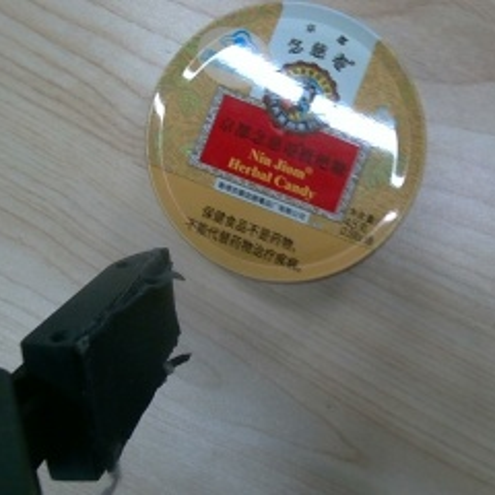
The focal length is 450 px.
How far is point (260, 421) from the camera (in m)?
0.14
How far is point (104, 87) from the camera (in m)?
0.13
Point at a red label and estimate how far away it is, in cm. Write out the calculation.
Position in the image: (298, 163)
Edge pixels: (211, 126), (347, 181)
Span in pixels = sqrt((347 - 211)^2 + (181 - 126)^2) = 147 px
Physical span ≈ 3.6 cm
Depth = focal length * physical span / span in pixels = 450 * 3.6 / 147 = 11.0 cm
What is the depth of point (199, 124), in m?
0.11
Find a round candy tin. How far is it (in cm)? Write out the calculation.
Position in the image: (285, 122)
Edge pixels: (149, 142), (423, 142)
Span in pixels = 423 - 149 = 274 px
Physical span ≈ 6.8 cm
Depth = focal length * physical span / span in pixels = 450 * 6.8 / 274 = 11.2 cm
